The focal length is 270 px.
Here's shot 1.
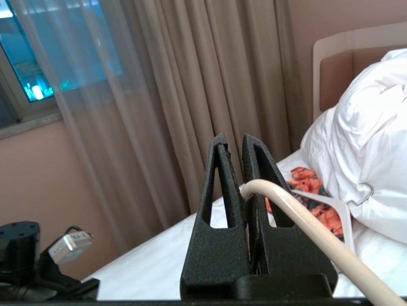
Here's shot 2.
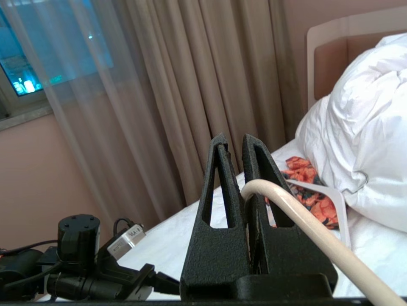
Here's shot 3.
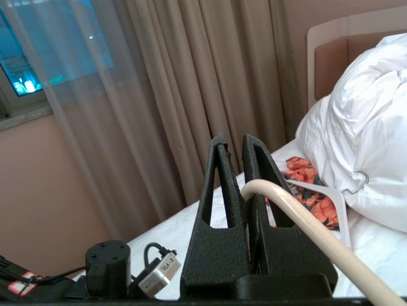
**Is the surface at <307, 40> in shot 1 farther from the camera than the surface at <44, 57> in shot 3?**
Yes.

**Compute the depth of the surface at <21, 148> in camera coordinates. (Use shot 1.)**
About 4.5 feet.

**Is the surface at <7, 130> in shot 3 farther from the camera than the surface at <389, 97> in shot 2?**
Yes.

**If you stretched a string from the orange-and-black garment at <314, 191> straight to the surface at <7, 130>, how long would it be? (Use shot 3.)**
About 4.6 feet.

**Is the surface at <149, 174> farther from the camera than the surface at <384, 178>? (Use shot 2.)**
Yes.

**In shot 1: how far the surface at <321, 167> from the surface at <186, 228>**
About 2.0 feet.

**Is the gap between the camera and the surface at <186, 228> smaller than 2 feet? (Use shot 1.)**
No.

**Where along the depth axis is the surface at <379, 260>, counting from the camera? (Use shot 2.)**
About 2.3 feet.

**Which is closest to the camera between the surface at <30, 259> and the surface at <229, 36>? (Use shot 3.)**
The surface at <30, 259>.

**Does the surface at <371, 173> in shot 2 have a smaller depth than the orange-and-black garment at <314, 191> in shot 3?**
Yes.

